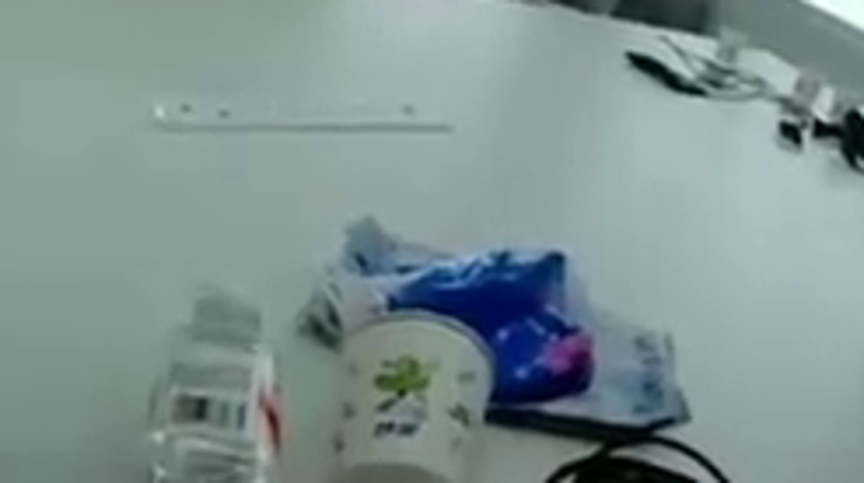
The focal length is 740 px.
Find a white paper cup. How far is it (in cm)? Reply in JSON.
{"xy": [418, 372], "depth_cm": 30.7}
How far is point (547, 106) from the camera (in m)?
0.880
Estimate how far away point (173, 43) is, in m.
0.776
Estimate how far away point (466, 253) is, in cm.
52.7
